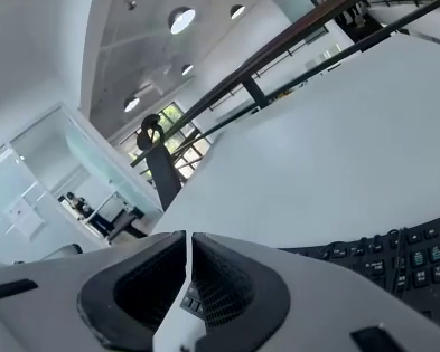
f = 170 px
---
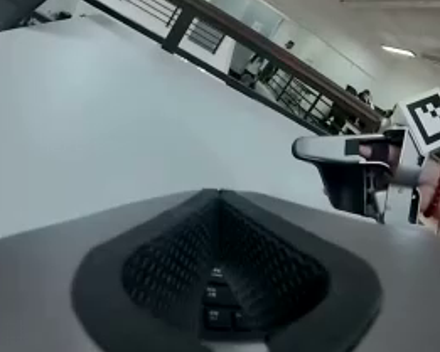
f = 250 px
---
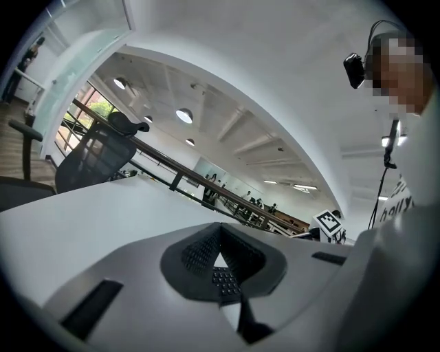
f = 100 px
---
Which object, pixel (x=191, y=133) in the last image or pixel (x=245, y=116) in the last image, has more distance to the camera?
Pixel (x=191, y=133) in the last image
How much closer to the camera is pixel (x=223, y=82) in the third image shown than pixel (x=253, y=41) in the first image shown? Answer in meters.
3.67 metres
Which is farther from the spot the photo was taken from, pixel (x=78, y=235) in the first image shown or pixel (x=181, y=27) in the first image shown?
Pixel (x=181, y=27) in the first image shown
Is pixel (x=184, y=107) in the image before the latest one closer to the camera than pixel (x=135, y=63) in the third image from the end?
Yes
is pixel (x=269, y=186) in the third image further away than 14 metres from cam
No
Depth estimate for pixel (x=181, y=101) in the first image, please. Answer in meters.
About 6.24 metres
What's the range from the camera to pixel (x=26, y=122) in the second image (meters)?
About 0.24 metres
